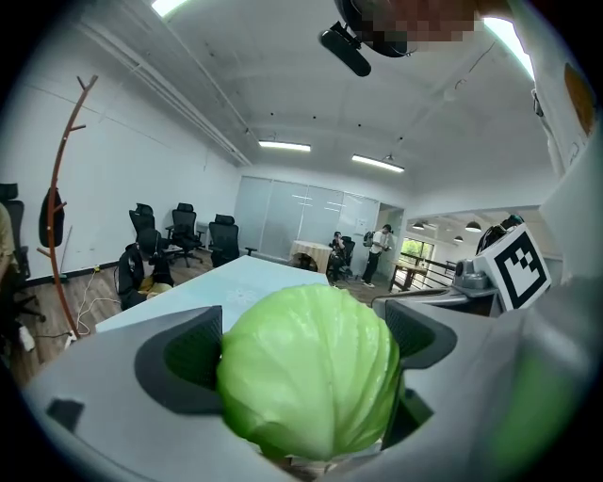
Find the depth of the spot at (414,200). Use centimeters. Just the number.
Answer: 356.6
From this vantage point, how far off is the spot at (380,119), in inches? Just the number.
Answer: 86.9
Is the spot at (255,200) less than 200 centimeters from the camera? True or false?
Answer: false
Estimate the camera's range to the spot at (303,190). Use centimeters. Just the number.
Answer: 379.3
